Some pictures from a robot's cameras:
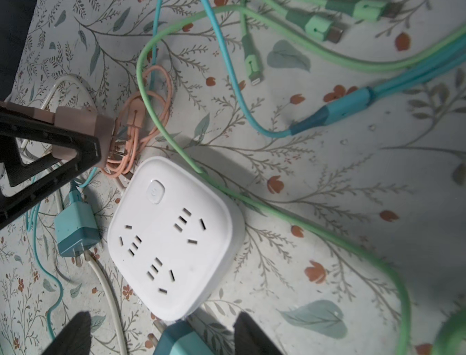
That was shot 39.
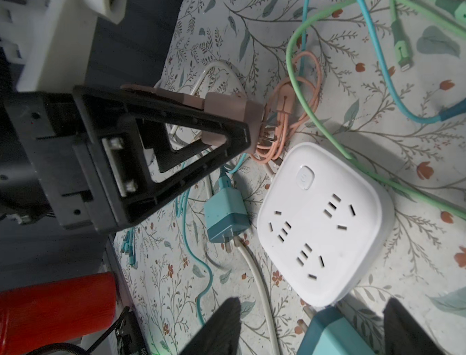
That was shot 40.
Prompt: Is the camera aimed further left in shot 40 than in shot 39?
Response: yes

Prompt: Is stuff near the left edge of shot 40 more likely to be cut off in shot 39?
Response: yes

